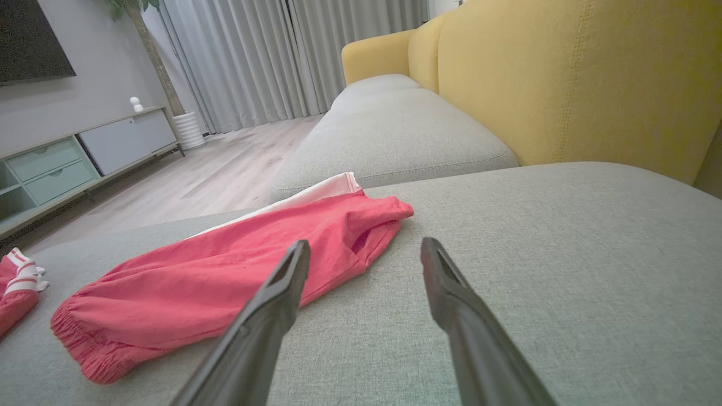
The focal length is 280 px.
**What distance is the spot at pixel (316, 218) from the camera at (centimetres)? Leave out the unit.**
31.4

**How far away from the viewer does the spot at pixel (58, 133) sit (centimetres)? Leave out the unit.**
191.9

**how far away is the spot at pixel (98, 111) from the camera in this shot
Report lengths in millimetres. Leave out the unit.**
2246

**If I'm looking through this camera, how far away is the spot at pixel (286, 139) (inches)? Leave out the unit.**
101.4

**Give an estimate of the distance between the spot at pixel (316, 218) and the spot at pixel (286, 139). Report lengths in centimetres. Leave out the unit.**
248.5

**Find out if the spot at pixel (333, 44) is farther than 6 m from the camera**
no

